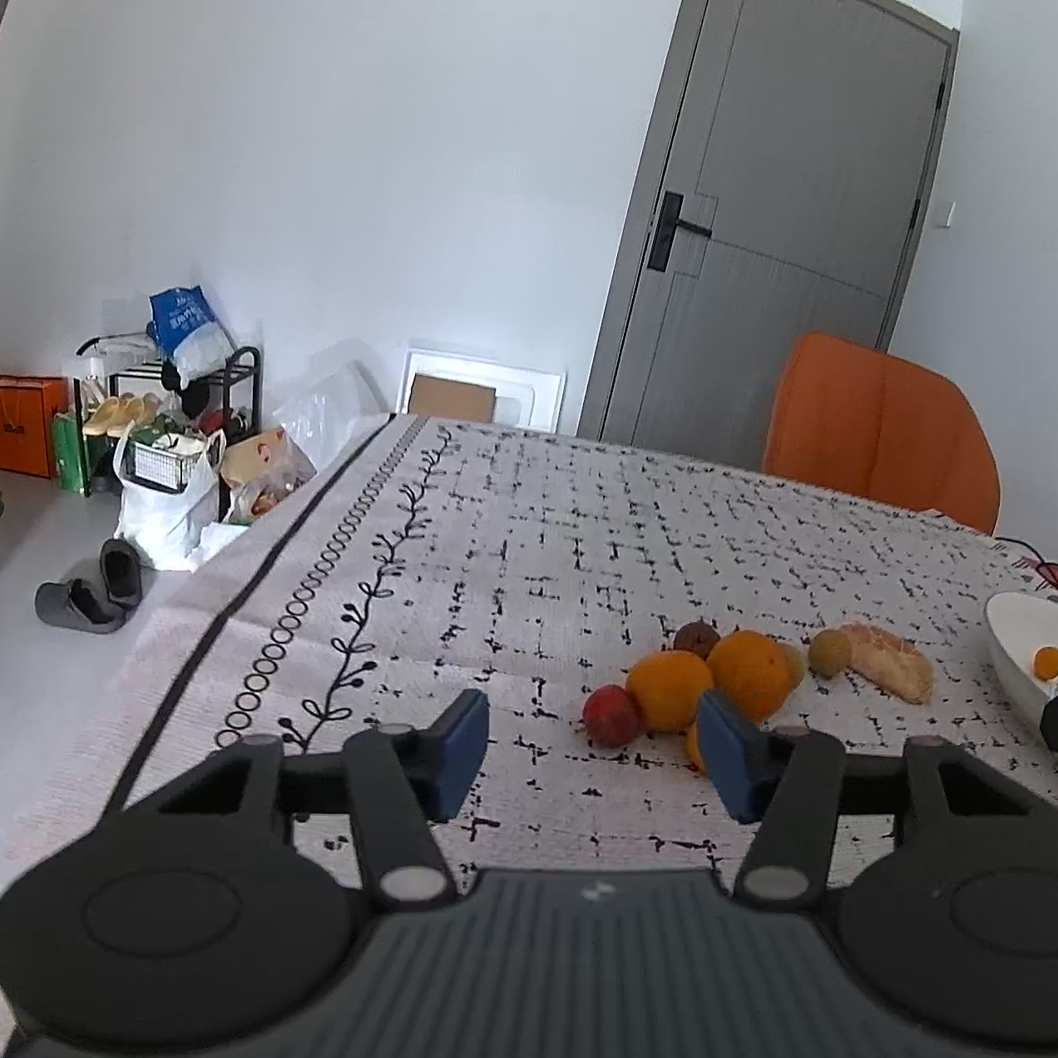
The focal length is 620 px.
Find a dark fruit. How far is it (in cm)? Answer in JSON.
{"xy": [701, 632], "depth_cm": 30.5}
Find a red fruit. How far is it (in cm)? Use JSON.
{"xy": [613, 722], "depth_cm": 24.0}
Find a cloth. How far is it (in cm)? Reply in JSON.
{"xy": [511, 565], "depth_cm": 35.3}
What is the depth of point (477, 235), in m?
1.538
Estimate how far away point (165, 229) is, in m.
1.378
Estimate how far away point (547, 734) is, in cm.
24.7
